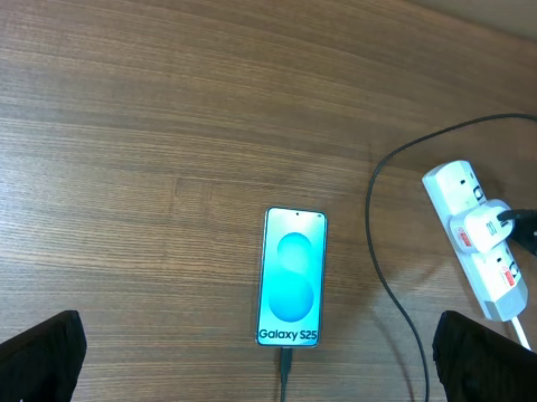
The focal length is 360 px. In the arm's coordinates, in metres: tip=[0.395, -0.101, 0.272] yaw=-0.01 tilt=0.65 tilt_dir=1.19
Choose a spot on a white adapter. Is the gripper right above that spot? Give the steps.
White adapter: at (478, 233)
Where the gripper would land: (187, 273)
Offset right in the picture ~ 0.318 m
Offset up in the picture ~ 0.045 m
Picture right, in the arm's axes = (cos(yaw), sin(yaw)) = (cos(-0.01), sin(-0.01)) = (1.000, -0.010)
Picture up, in the arm's axes = (-sin(yaw), cos(yaw)) = (0.010, 1.000)
Move = offset right * picture right + offset up * picture up = 0.318 * (1.000, -0.010) + 0.045 * (0.010, 1.000) = (0.318, 0.042) m
Target = tip + move = (0.395, -0.101) + (0.318, 0.042) = (0.713, -0.059) m
Length of the move = sqrt(0.318**2 + 0.042**2) = 0.321 m
Lined up (within 0.02 m)? 0.321 >= 0.02, so no
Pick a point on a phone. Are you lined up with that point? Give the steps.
Phone: at (297, 228)
Where the gripper would land: (187, 273)
Offset right in the picture ~ 0.117 m
Offset up in the picture ~ 0.049 m
Picture right, in the arm's axes = (cos(yaw), sin(yaw)) = (cos(-0.01), sin(-0.01)) = (1.000, -0.010)
Picture up, in the arm's axes = (-sin(yaw), cos(yaw)) = (0.010, 1.000)
Move = offset right * picture right + offset up * picture up = 0.117 * (1.000, -0.010) + 0.049 * (0.010, 1.000) = (0.117, 0.048) m
Target = tip + move = (0.395, -0.101) + (0.117, 0.048) = (0.512, -0.053) m
Length of the move = sqrt(0.117**2 + 0.048**2) = 0.126 m
Lined up (within 0.02 m)? 0.126 >= 0.02, so no
